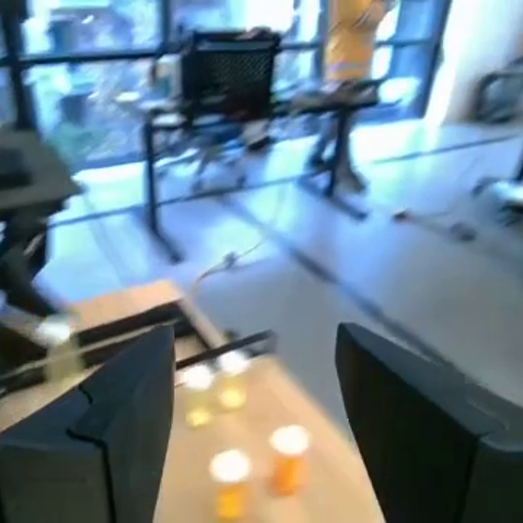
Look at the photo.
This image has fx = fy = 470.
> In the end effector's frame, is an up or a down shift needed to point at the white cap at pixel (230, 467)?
Down.
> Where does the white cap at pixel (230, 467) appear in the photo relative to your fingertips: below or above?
Below.
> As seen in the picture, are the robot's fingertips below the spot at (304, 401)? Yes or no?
No.
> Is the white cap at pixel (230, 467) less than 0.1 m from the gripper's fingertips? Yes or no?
No.
